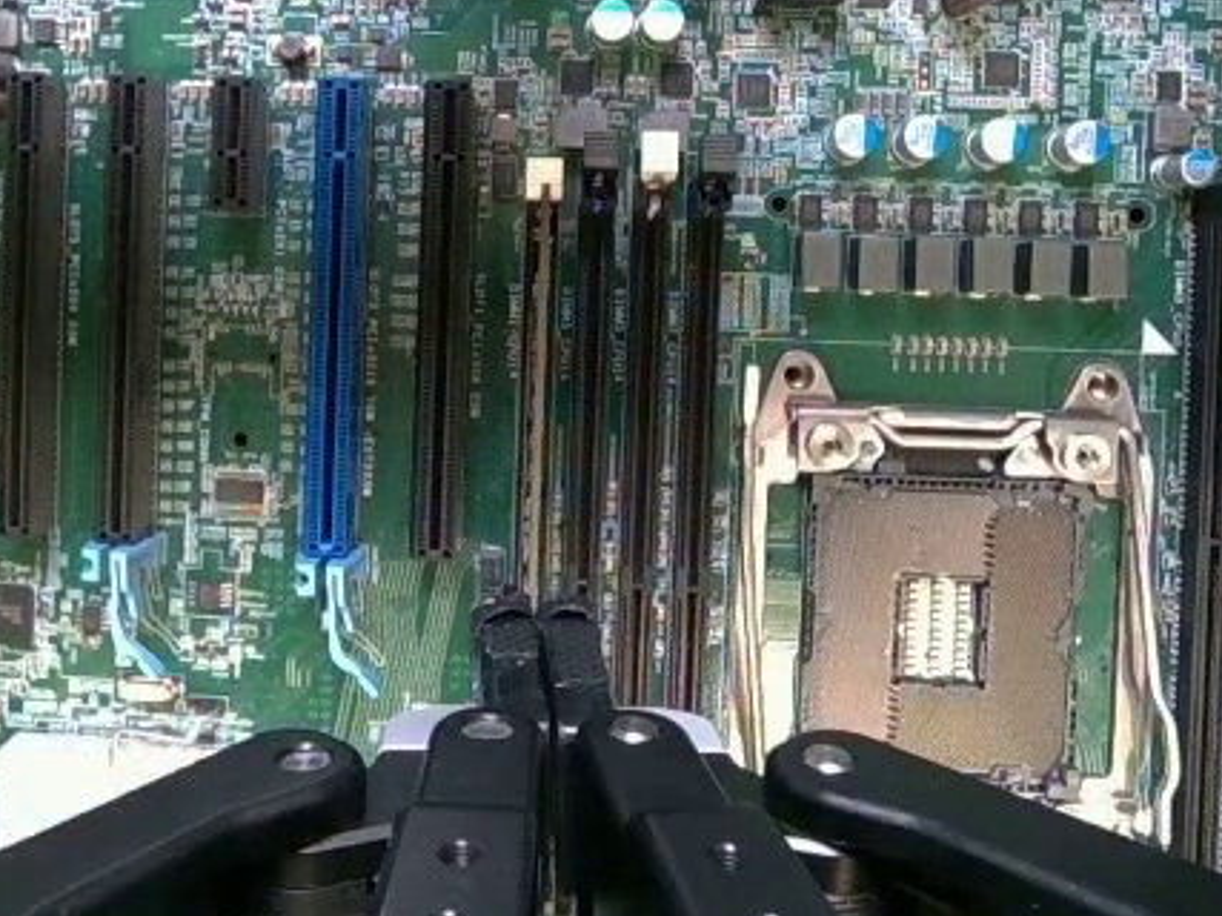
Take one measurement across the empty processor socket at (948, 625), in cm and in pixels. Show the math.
Real span ≈ 4.8 cm
Edges: (809, 619), (1069, 631)
Span in pixels = √((1069 - 809)² + (631 - 619)²) = 260 px
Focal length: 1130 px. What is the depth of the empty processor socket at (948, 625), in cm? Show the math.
Depth = focal length · real span / span in pixels = 1130 · 4.8 / 260 = 20.9 cm
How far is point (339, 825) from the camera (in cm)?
10.0
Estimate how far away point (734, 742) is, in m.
0.21
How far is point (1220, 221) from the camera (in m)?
0.20
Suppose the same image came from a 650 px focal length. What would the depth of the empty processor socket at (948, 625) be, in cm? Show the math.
Depth = focal length · real span / span in pixels = 650 · 4.8 / 260 = 12.0 cm
